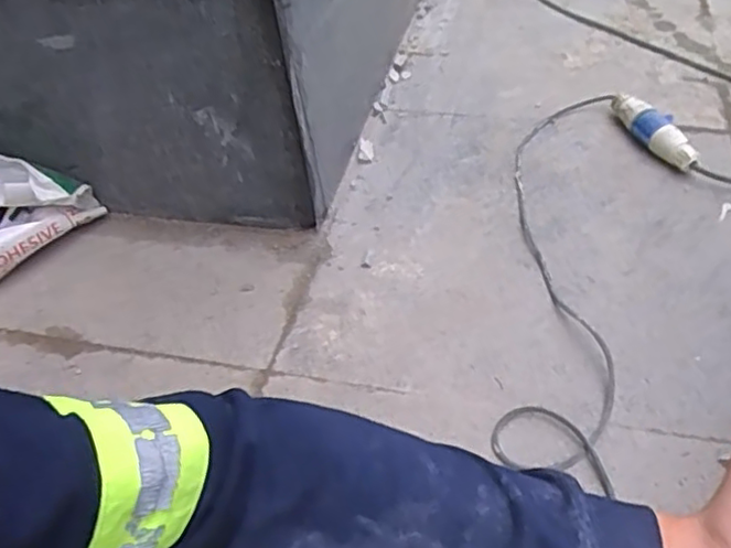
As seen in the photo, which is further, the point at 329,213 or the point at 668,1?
the point at 668,1

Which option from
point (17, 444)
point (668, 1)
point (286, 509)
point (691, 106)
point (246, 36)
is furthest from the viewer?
point (668, 1)

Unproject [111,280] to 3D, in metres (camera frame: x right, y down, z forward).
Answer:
(-0.373, 0.010, 1.006)

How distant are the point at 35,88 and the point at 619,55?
3.386 feet

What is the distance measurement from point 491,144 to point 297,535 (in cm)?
93.5

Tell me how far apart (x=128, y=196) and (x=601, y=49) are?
93.7 cm

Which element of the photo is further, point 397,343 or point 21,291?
point 21,291

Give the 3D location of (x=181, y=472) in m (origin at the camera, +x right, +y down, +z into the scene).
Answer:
(-0.072, 0.078, 0.267)

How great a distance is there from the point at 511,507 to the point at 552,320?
1.929ft

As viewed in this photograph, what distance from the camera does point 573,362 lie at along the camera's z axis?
32.45 inches

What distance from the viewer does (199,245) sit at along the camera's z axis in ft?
3.403

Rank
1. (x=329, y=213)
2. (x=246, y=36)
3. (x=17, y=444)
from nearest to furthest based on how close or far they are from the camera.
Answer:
(x=17, y=444) < (x=246, y=36) < (x=329, y=213)

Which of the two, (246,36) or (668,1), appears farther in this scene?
(668,1)

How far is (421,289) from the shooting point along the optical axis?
3.055ft

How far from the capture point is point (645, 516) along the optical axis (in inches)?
12.98

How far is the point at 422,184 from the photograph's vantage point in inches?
42.99

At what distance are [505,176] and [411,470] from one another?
2.761 feet

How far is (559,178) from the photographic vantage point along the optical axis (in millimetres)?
1079

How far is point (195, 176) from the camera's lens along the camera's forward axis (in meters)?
1.002

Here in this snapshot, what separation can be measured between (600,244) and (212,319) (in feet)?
1.819

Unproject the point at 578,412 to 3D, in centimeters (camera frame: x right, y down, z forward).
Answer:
(24.5, 16.0, 78.1)

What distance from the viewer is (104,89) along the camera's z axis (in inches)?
36.50

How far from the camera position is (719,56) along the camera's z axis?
1.286m
